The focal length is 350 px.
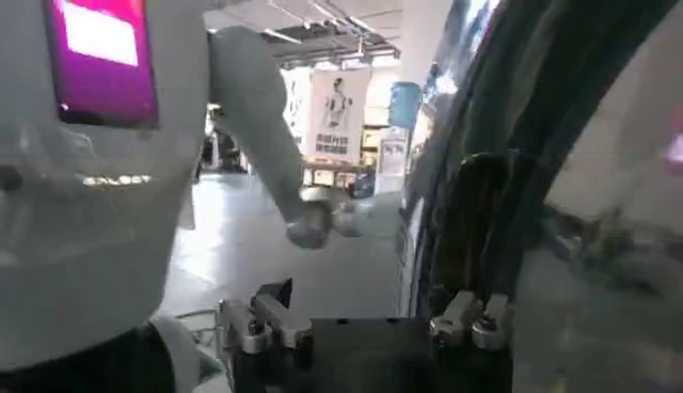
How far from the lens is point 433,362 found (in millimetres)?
132

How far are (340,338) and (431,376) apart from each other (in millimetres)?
39

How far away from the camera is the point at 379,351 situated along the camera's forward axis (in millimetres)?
137

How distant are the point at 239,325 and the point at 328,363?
3.8 cm

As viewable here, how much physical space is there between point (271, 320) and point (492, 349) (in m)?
0.09

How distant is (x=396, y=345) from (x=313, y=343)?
3.4cm

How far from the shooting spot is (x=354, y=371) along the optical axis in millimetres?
127

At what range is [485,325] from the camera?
143mm

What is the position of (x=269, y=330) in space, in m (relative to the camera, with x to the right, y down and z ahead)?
(-0.030, 0.051, 0.137)

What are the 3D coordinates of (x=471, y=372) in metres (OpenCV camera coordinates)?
(0.047, 0.063, 0.128)

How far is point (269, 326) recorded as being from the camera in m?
0.14

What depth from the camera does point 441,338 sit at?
5.55 inches

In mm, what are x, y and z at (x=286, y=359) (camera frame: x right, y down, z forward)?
(-22, 59, 131)

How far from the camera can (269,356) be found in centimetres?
13.3

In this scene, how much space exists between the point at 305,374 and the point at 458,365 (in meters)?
0.06

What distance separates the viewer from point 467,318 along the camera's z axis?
0.487 ft

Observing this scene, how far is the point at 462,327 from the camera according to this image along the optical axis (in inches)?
5.65
